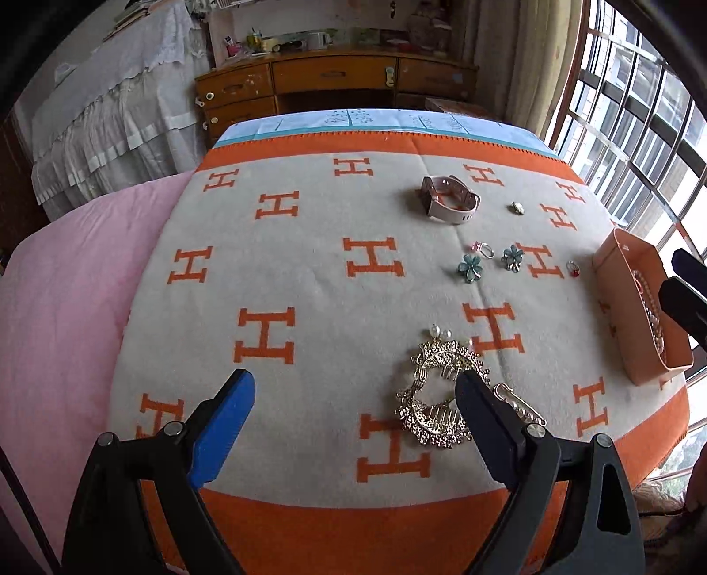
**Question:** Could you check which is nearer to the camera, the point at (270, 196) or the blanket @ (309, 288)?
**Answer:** The blanket @ (309, 288), it seems.

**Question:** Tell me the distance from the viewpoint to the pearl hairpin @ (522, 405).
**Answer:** 15.6 cm or so.

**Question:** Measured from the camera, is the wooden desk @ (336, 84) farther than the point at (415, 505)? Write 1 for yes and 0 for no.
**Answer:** 1

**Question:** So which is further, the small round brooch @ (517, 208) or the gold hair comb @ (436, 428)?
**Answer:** That's the small round brooch.

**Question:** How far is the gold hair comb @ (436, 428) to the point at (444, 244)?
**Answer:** Around 15.8 cm, point to point.

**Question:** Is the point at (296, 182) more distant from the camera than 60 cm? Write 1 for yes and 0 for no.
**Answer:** 0

